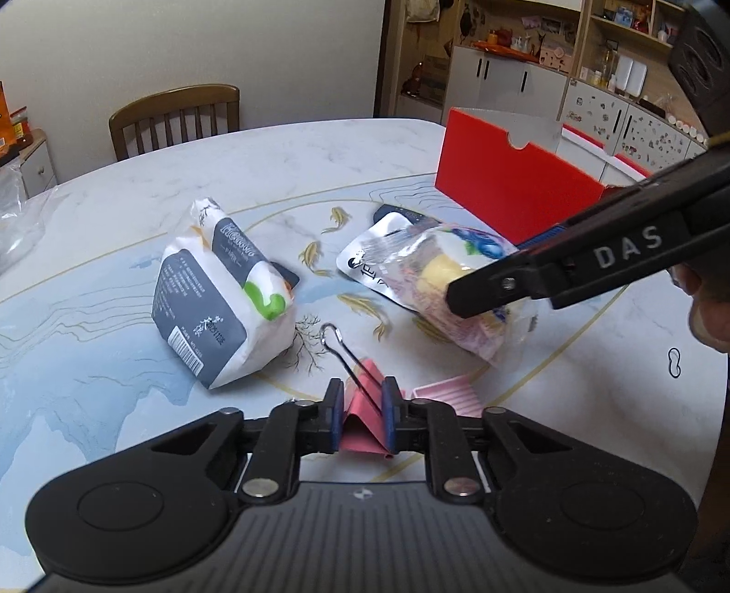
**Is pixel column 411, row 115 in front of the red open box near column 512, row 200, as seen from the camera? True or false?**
False.

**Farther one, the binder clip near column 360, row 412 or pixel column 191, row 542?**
The binder clip near column 360, row 412.

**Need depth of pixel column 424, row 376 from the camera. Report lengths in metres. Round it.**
0.21 metres.

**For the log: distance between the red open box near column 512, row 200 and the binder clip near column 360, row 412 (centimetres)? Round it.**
28 centimetres.

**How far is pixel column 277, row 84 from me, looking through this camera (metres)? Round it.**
1.06 metres.

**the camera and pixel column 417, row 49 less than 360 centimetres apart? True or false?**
True.

